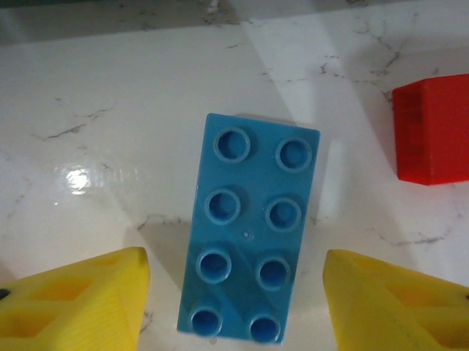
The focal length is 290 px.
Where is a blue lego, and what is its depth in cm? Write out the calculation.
Position in the image: (256, 170)
Edge pixels: (230, 337), (264, 121)
Span in the image = √((264 - 230)² + (337 - 121)²) = 219 px
Real span ≈ 6.1 cm
Depth = focal length × real span / span in the image = 290 × 6.1 / 219 = 8.1 cm
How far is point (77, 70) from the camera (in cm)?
9.3
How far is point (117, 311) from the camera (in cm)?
7.3
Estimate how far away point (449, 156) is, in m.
0.084
